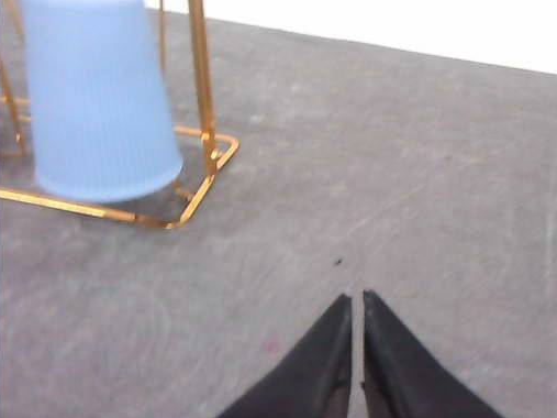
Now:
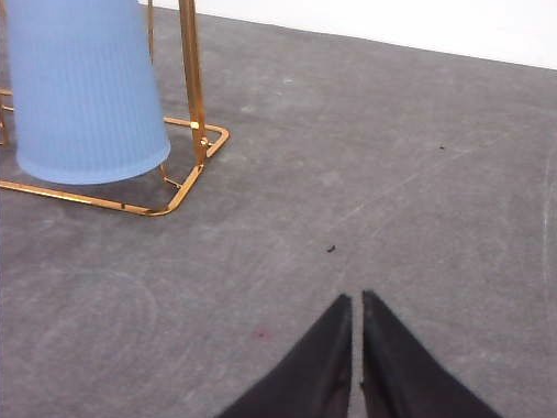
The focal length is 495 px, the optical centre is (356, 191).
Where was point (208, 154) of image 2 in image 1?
[218, 165]
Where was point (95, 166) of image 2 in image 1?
[110, 183]
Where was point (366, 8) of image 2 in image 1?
[374, 14]
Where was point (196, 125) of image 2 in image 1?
[206, 137]
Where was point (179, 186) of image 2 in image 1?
[191, 198]
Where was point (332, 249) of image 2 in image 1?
[339, 262]
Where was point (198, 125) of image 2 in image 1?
[208, 137]
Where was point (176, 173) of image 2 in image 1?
[187, 184]
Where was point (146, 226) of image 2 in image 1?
[159, 238]
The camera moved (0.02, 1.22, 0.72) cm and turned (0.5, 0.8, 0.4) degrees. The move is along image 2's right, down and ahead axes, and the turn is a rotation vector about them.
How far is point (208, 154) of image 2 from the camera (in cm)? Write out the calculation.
Match in image 1: (218, 165)
Lens distortion: small
Without the rotation = (218, 165) rotated by (-0.5, -0.8, -0.4) degrees = (210, 170)
Disparity in y = 170 - 154 = 16 px
Pixels from centre = 170 - 191 = -21 px
Depth = (focal length · move down - pixels from centre · move ahead) / disparity = (495 · 1.22 - (-21) · 0.72) / 16 = (603.9 - (-15.12)) / 16 = 619.02 / 16 = 38.7 cm
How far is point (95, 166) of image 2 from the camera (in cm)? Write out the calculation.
Match in image 1: (110, 183)
Lens distortion: small
Without the rotation = (110, 183) rotated by (-0.5, -0.8, -0.4) degrees = (101, 189)
Disparity in y = 189 - 166 = 23 px
Pixels from centre = 189 - 191 = -2 px
Depth = (focal length · move down - pixels from centre · move ahead) / disparity = (495 · 1.22 - (-2) · 0.72) / 23 = (603.9 - (-1.44)) / 23 = 605.34 / 23 = 26.3 cm
